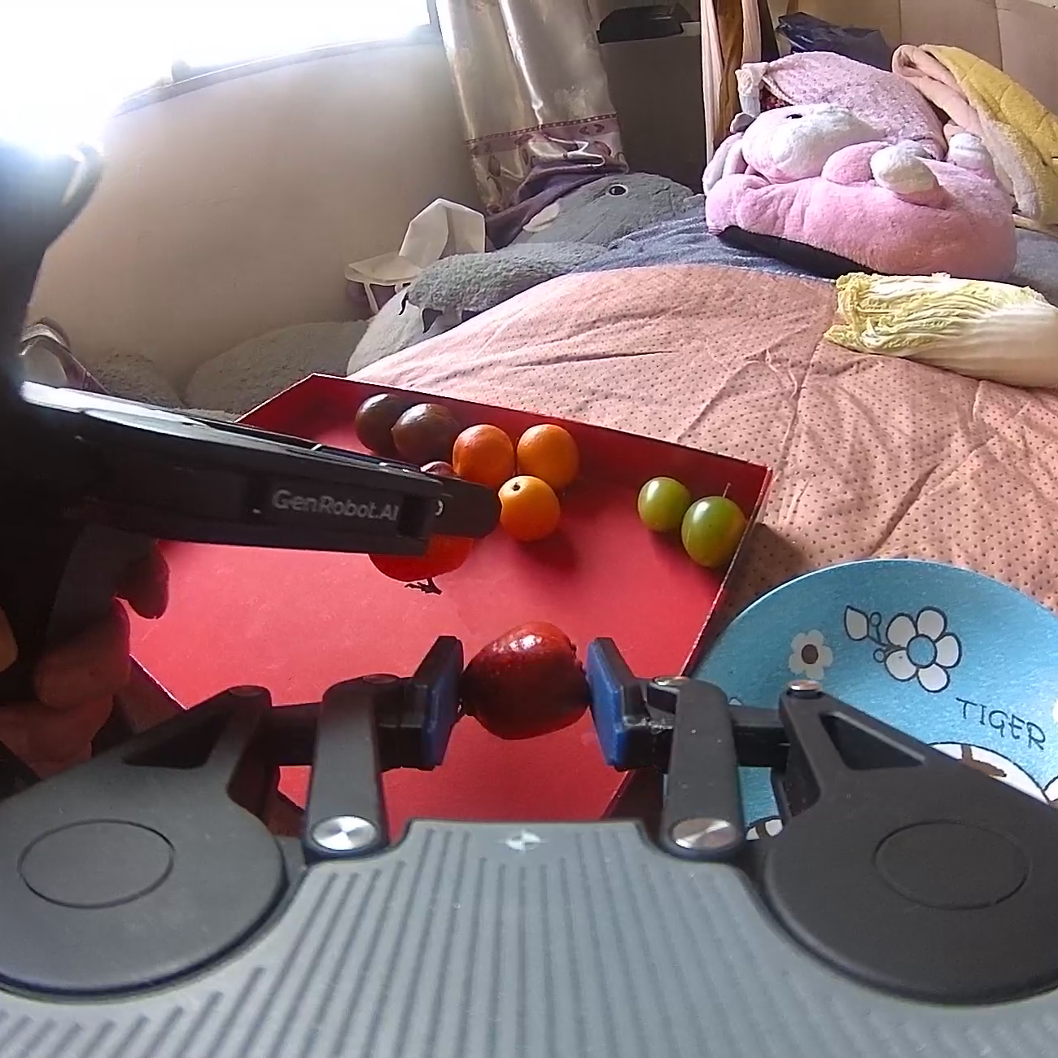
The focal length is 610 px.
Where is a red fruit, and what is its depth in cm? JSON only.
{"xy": [523, 679], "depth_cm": 12.5}
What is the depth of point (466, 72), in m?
1.27
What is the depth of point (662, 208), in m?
1.20
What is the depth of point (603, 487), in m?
0.33
